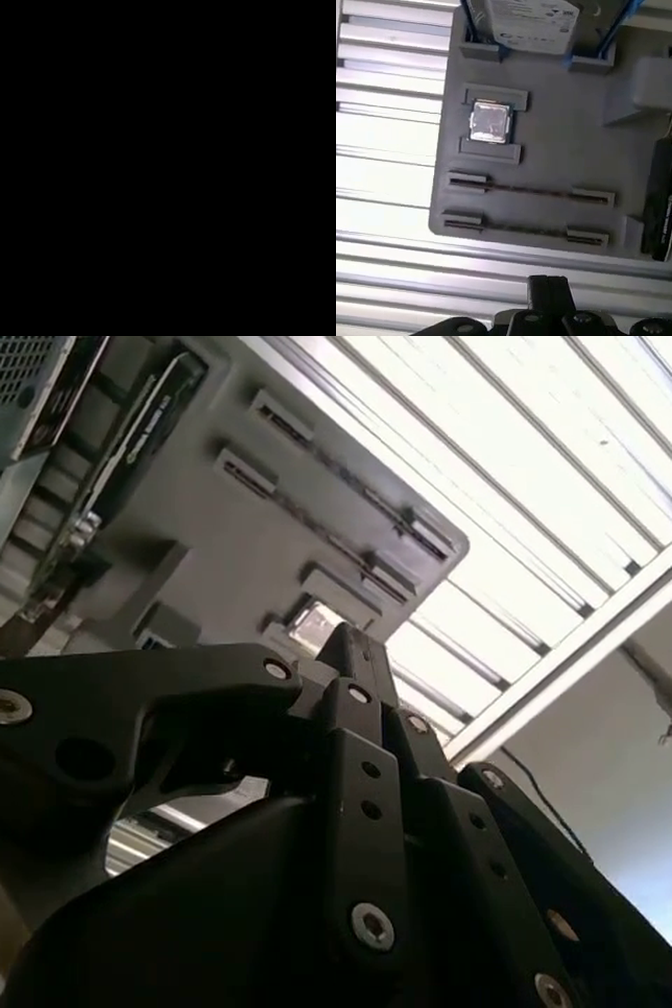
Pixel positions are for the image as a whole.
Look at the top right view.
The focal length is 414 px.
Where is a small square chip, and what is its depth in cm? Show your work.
Position in the image: (491, 122)
Endpoints: (469, 119), (510, 125)
Apparent size = √((510 − 469)² + (125 − 119)²) = 41 px
Real size ≈ 3.6 cm
Distance = focal length × real size ÷ apparent size = 414 × 3.6 ÷ 41 = 36.4 cm
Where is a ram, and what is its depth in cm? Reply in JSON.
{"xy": [528, 191], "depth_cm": 36.4}
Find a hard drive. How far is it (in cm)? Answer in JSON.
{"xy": [544, 12], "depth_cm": 26.4}
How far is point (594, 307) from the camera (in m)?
0.38
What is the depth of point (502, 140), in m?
0.35
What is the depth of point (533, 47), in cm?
33.6
